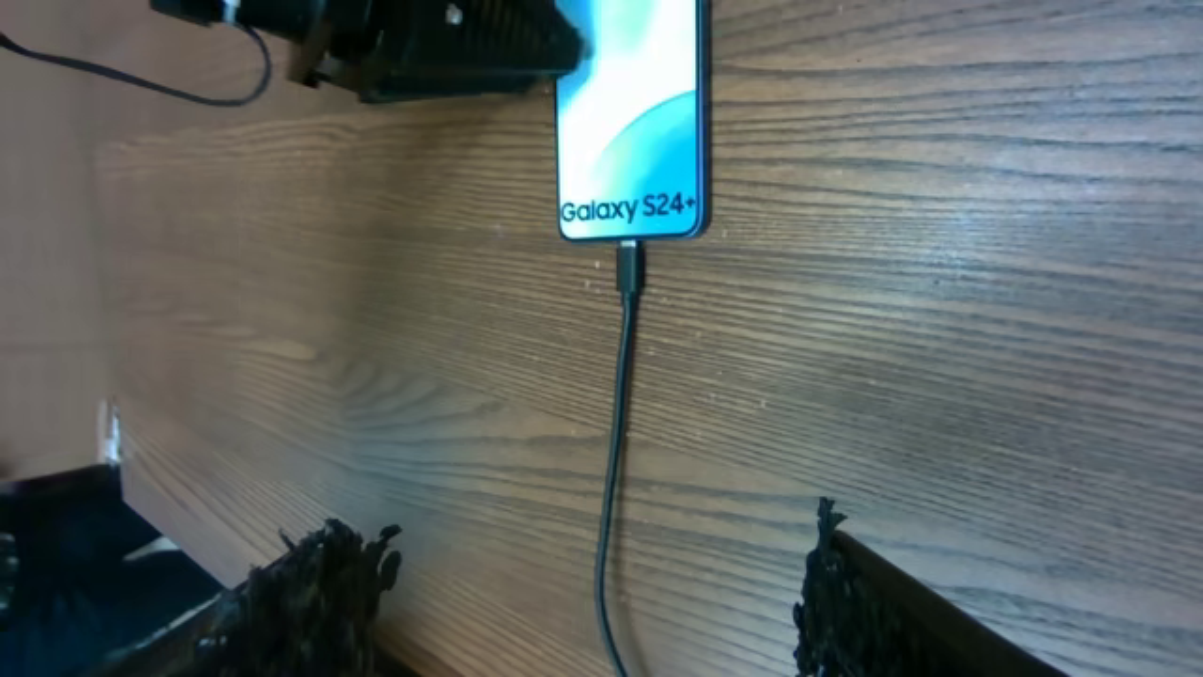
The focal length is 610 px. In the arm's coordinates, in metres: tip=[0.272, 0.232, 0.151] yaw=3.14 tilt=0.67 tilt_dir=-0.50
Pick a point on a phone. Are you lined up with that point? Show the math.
Phone: pixel (632, 130)
Where the gripper would land if it went straight down: (846, 387)
Error right in the picture ≈ -0.089 m
Error up in the picture ≈ 0.100 m
Picture right, in the arm's axes = (cos(yaw), sin(yaw)) = (cos(3.14), sin(3.14)) = (-1.000, 0.002)
Picture up, in the arm's axes = (-sin(yaw), cos(yaw)) = (-0.002, -1.000)
Move = error right × picture right + error up × picture up = -0.089 × (-1.000, 0.002) + 0.100 × (-0.002, -1.000) = (0.089, -0.100) m
Target = tip + move = (0.272, 0.232) + (0.089, -0.100) = (0.361, 0.132) m
Length of the move = √(0.089² + (-0.100)²) = 0.134 m
Lined up (within 0.02 m)? 0.134 ≥ 0.02, so no
